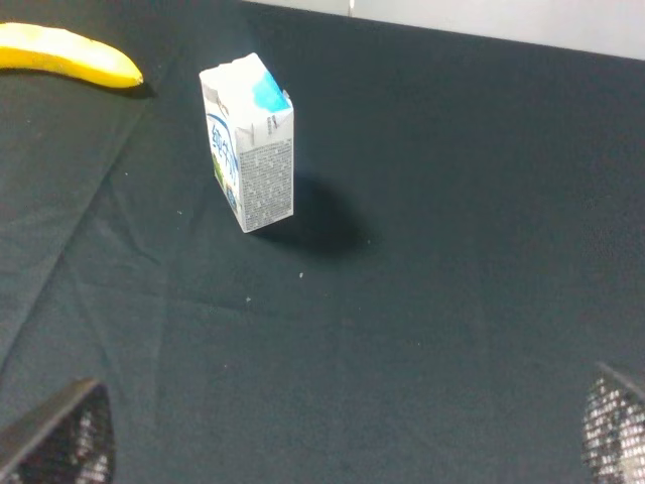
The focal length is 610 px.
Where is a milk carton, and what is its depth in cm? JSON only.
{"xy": [247, 141], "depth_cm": 38.7}
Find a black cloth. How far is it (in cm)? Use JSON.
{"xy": [464, 304], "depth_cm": 44.3}
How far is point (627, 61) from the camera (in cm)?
62.8
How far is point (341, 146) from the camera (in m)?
0.530
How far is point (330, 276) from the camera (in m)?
0.450
